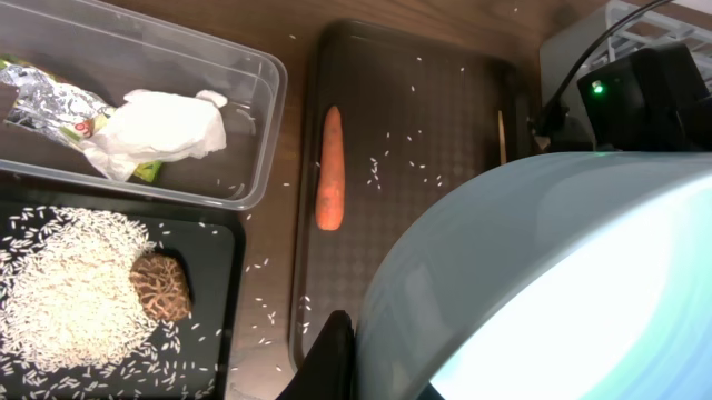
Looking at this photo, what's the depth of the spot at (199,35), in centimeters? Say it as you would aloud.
twenty-eight centimetres
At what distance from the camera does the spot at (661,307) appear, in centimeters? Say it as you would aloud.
eleven centimetres
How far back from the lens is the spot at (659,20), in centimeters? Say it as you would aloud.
forty-seven centimetres
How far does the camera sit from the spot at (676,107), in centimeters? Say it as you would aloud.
twenty-five centimetres
